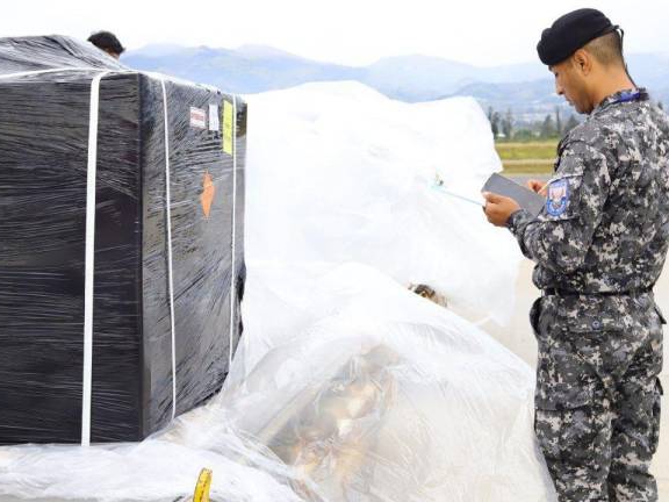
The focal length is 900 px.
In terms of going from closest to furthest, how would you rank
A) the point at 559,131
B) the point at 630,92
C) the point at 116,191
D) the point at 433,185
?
the point at 116,191, the point at 630,92, the point at 433,185, the point at 559,131

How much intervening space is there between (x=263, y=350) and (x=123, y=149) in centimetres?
115

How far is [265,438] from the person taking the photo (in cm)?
220

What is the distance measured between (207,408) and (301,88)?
10.1 ft

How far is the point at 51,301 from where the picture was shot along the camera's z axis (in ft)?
6.31

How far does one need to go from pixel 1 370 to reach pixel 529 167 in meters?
24.1

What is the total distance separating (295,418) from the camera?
226 centimetres

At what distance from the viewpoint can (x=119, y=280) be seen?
188 cm

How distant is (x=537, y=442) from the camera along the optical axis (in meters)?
2.32

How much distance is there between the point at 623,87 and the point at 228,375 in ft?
4.53

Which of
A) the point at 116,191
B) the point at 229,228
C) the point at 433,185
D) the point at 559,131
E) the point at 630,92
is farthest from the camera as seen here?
the point at 559,131

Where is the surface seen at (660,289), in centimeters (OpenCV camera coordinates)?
(264, 32, 726)

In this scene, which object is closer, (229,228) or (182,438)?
(182,438)

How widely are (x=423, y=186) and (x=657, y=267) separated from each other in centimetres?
249

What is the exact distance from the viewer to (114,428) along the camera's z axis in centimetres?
197

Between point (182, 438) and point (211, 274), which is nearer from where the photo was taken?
point (182, 438)

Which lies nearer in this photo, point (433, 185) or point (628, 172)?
point (628, 172)

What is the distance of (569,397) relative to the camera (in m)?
2.25

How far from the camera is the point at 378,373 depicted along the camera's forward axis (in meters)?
2.33

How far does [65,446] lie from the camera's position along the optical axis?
6.50ft

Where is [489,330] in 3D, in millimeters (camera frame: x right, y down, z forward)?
(976, 501, 5640)

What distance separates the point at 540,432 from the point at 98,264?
1.19m

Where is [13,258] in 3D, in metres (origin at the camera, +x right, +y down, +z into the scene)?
(-0.68, 0.02, 1.92)
